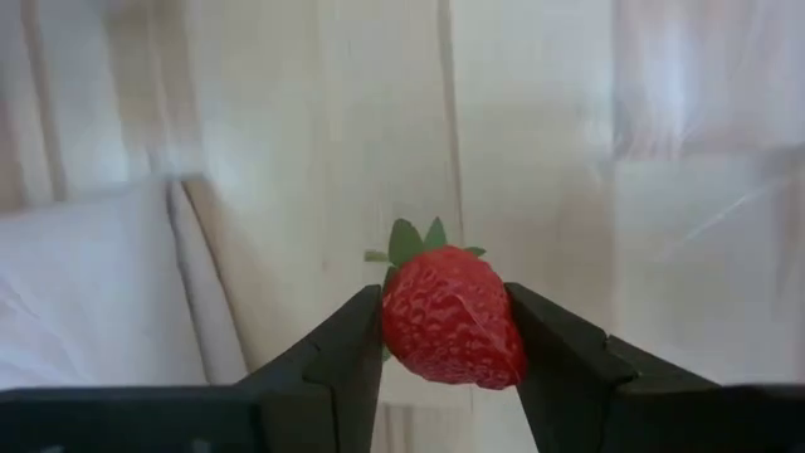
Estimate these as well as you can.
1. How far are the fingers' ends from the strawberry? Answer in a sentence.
The gap from the gripper tips to the strawberry is around 0.9 in.
